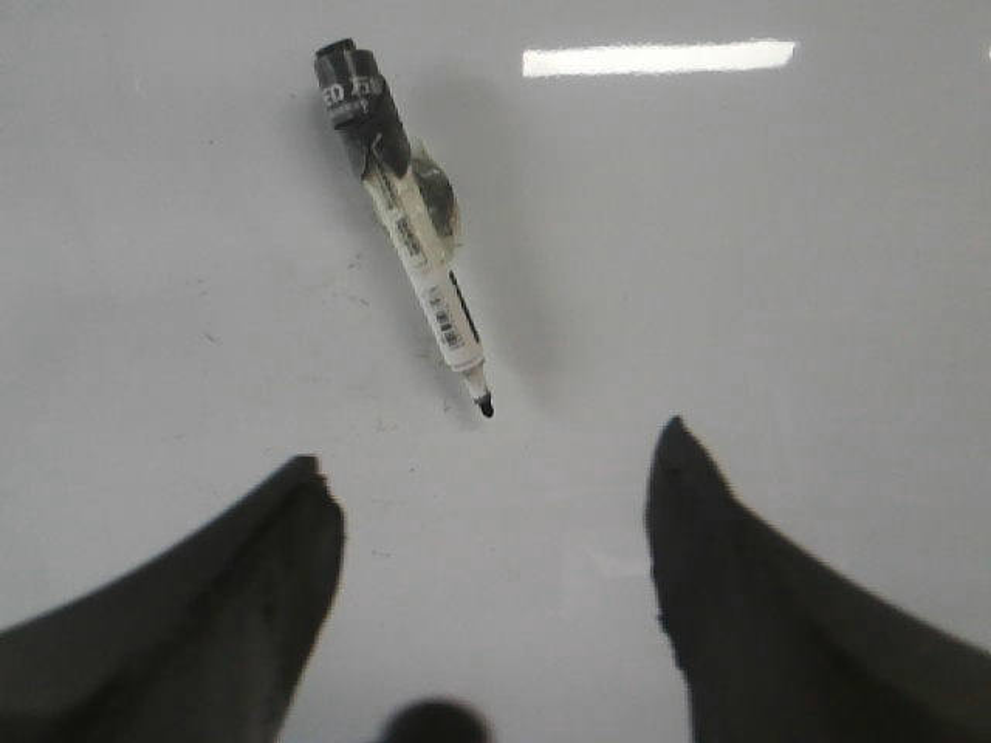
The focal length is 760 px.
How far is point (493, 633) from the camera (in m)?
0.333
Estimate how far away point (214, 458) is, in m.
0.302
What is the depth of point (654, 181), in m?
0.276
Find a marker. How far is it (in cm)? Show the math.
Position in the image: (411, 192)
Endpoints: (336, 42), (477, 334)
Size in pixels = sqrt((477 - 336)**2 + (334 - 42)**2) = 324 px
Physical size ~ 10.7 cm
Distance from the camera = focal length * physical size / size in pixels = 760 * 10.7 / 324 = 25.1 cm
